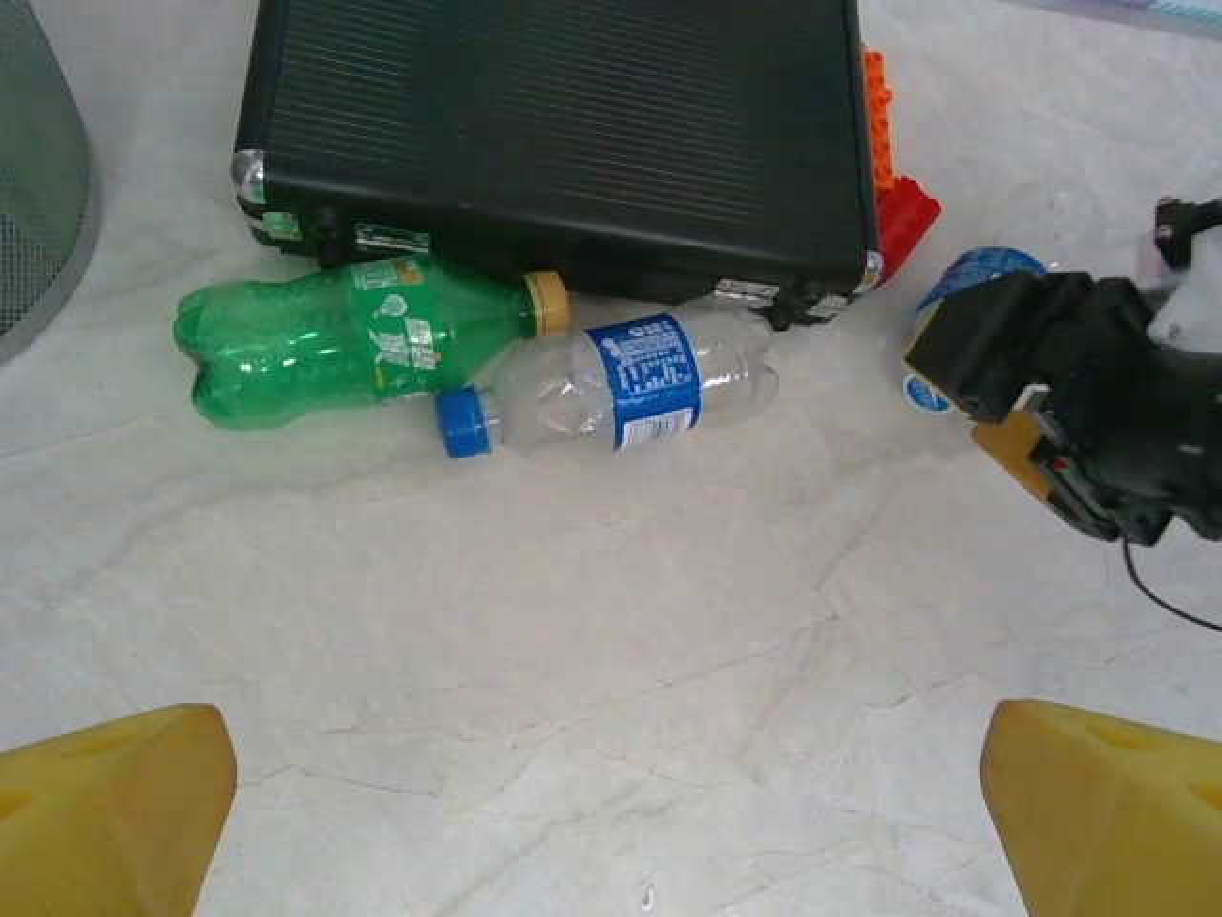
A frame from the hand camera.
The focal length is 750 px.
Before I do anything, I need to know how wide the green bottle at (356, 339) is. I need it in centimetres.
5.6 cm.
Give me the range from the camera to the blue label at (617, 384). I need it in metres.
0.322 m.
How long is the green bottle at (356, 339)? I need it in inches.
5.5 in.
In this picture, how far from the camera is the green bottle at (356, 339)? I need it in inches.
11.7 in.
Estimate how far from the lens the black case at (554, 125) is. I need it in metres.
0.337 m.
